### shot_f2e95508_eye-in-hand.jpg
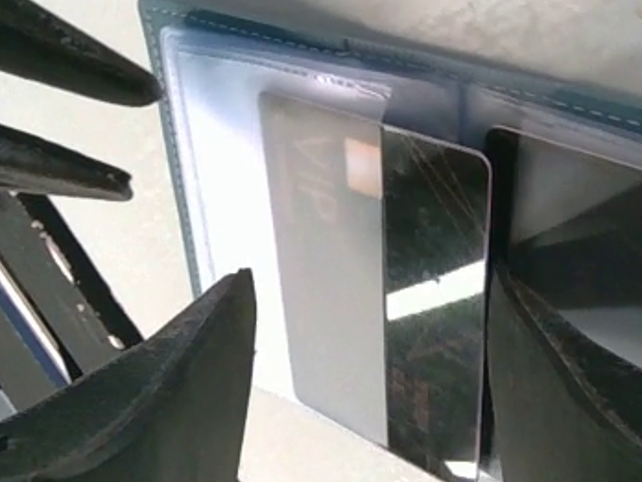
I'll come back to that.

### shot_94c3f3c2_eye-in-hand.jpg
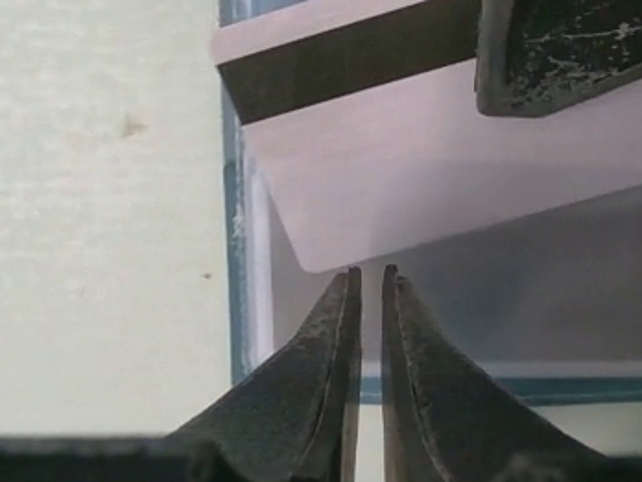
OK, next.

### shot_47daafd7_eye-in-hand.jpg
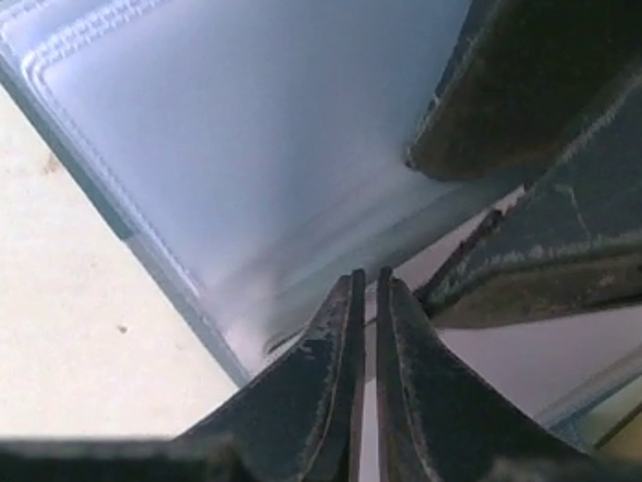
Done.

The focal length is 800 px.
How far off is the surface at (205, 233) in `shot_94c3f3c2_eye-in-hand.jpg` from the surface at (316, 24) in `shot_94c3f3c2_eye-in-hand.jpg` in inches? 2.1
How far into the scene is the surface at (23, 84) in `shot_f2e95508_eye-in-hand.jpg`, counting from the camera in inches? 9.6
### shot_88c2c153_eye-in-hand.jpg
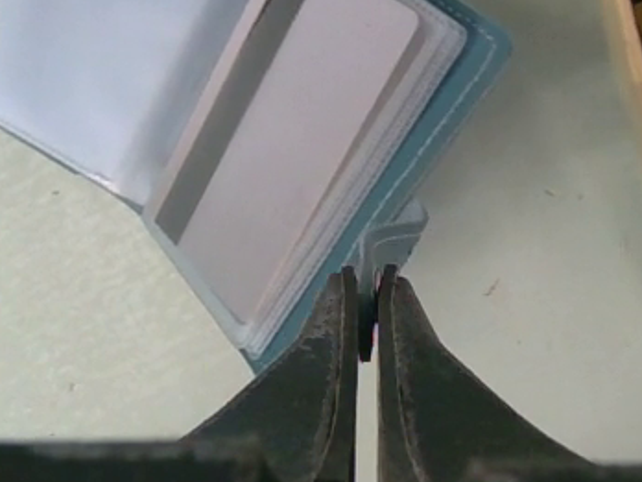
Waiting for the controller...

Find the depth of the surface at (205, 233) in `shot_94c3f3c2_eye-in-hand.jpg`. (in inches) 6.9
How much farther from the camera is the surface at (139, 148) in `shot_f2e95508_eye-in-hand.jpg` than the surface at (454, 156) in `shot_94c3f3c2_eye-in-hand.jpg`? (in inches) 2.5
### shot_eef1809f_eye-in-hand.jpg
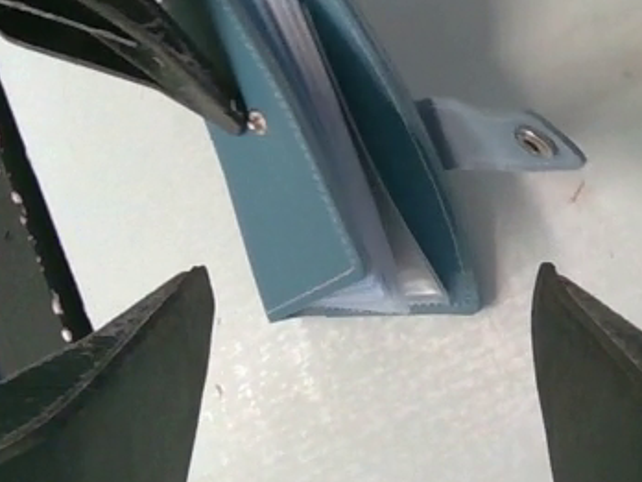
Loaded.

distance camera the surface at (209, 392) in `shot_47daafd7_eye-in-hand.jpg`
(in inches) 6.7
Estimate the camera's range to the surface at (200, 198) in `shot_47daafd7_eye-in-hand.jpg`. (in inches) 5.7
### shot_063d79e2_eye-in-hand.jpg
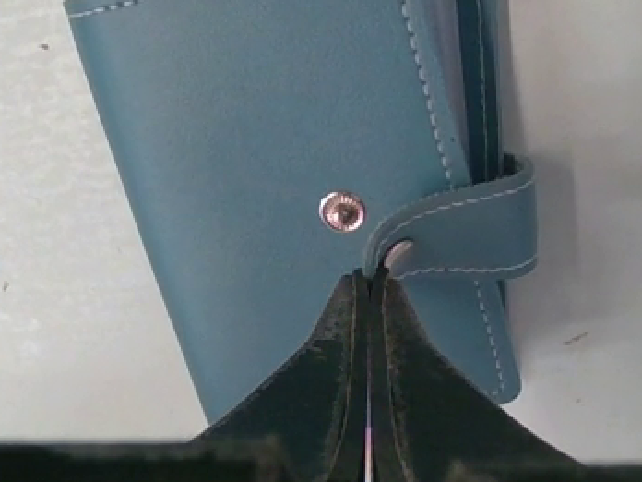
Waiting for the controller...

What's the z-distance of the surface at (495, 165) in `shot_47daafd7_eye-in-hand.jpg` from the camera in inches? 5.7
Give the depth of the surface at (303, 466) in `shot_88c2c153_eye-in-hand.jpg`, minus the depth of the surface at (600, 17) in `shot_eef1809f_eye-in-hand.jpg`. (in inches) -5.1
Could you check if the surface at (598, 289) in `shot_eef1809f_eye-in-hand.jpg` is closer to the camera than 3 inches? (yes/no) no
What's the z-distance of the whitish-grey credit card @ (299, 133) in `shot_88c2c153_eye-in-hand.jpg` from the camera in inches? 7.6
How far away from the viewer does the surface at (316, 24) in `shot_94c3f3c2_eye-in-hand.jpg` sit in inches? 5.7
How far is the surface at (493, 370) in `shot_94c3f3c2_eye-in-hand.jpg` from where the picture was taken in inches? 6.9
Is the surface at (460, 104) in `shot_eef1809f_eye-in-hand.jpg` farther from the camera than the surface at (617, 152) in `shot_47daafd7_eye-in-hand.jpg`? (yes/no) yes
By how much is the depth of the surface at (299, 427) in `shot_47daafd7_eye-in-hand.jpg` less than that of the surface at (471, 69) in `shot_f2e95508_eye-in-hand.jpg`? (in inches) 2.3
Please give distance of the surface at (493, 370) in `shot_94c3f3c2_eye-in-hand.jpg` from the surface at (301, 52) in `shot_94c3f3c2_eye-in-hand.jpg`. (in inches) 3.2
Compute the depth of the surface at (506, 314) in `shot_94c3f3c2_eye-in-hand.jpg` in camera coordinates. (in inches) 6.7
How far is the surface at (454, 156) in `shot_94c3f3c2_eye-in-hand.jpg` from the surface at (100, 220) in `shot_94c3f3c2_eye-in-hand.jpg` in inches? 3.0
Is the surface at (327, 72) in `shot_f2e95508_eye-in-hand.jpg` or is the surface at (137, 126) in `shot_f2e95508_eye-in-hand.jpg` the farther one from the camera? surface at (137, 126) in `shot_f2e95508_eye-in-hand.jpg`
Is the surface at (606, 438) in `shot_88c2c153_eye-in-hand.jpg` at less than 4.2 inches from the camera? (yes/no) no
